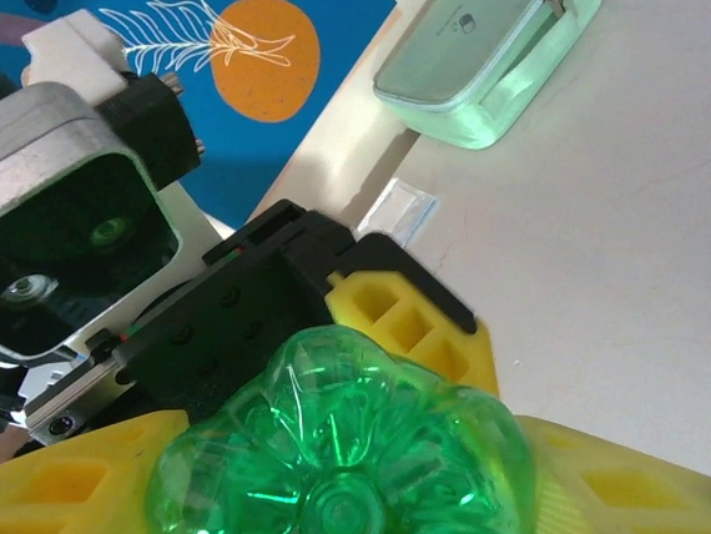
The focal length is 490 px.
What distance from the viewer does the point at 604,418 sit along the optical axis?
1.287 feet

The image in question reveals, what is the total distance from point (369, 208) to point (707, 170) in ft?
1.445

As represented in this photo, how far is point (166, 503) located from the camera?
0.066m

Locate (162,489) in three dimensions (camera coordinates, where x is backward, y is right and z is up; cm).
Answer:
(-6.7, -2.7, -3.1)

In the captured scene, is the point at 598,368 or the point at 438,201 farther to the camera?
the point at 438,201

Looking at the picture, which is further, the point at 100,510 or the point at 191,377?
the point at 191,377

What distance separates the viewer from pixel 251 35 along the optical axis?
0.643 meters

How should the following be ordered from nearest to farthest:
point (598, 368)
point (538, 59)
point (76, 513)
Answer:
point (76, 513) < point (598, 368) < point (538, 59)

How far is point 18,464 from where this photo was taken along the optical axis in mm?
69

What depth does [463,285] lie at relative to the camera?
0.557m

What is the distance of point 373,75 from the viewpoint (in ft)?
2.445

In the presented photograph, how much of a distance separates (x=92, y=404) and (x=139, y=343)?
2.8 centimetres

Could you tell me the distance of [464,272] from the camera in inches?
22.20

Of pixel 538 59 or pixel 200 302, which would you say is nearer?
pixel 200 302

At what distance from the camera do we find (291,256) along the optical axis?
0.135 m

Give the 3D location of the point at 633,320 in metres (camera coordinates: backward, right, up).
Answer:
(-0.411, 0.230, -0.044)

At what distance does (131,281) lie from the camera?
4.17 inches

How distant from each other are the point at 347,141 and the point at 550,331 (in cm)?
44.6

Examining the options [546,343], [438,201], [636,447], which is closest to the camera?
[636,447]

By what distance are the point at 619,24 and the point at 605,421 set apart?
1.492ft

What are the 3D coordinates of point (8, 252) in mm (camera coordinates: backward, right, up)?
(-79, -58, 2)

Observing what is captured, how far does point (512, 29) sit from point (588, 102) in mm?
120
